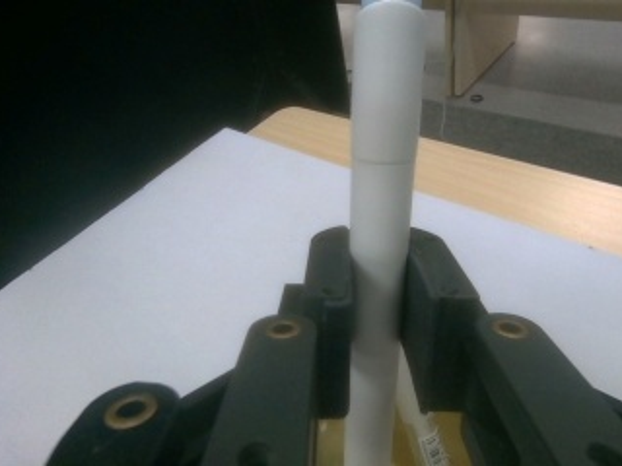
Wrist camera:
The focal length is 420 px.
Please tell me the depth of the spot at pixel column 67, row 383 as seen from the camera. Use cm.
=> I'd say 29.8 centimetres.
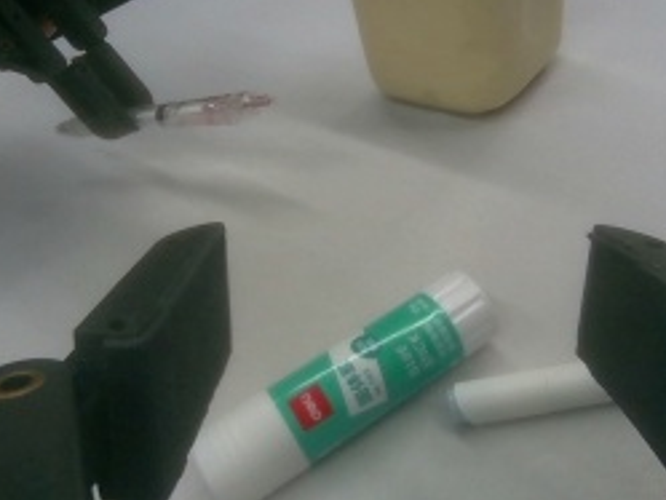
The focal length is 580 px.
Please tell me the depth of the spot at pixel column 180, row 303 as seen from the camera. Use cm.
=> I'd say 7.8 centimetres.
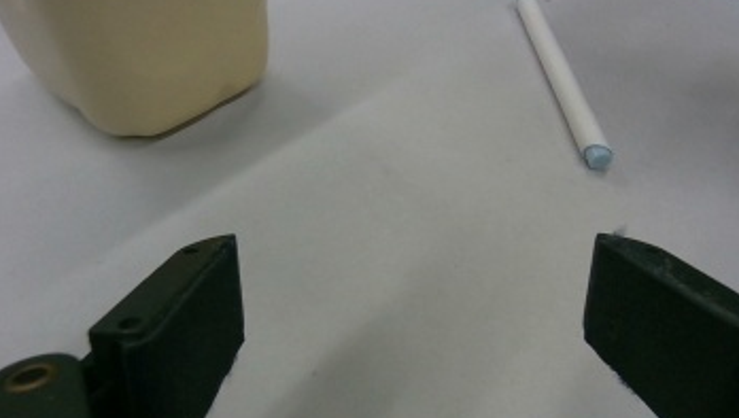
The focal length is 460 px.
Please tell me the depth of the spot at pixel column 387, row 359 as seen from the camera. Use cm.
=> I'd say 14.9 centimetres.
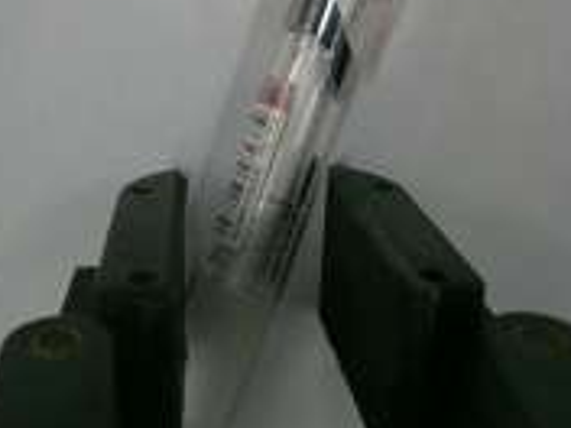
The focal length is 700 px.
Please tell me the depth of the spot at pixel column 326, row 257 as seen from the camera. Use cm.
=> I'd say 9.3 centimetres.
